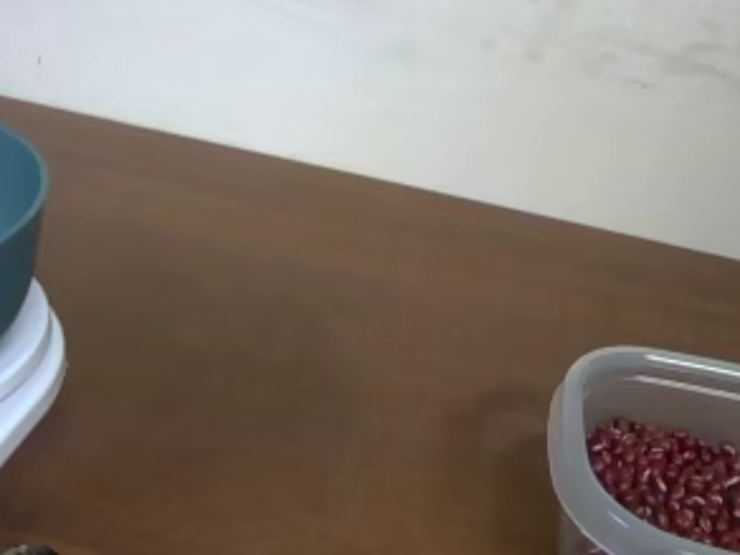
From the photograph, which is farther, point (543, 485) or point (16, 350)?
point (543, 485)

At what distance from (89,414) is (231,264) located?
0.148 metres

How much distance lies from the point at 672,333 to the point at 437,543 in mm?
245

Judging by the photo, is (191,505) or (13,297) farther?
(191,505)

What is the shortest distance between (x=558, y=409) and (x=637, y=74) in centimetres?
34.8

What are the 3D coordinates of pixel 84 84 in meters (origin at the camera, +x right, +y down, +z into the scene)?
(-0.209, -0.143, 0.645)

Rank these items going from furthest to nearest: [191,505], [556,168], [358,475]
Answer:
[556,168], [358,475], [191,505]

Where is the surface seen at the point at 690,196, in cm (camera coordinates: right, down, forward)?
(24.0, -6.1, 59.1)

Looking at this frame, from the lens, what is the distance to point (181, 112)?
25.21 inches

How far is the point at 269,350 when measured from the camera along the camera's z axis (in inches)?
16.56

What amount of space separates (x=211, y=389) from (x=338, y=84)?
0.293 m

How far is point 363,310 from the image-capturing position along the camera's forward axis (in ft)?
1.531

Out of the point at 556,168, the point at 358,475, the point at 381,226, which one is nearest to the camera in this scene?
the point at 358,475

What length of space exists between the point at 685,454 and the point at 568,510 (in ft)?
0.287

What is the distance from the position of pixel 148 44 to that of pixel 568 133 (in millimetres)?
311

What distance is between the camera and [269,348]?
42.3 cm

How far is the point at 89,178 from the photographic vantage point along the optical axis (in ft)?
1.837

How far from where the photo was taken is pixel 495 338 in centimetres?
46.2

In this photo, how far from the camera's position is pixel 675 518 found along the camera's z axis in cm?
28.3

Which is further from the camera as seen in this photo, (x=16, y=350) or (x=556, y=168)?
(x=556, y=168)

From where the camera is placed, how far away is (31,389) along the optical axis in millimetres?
336

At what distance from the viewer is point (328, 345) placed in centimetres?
43.2

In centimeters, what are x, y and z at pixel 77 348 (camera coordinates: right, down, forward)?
(-13.5, 3.4, 40.3)
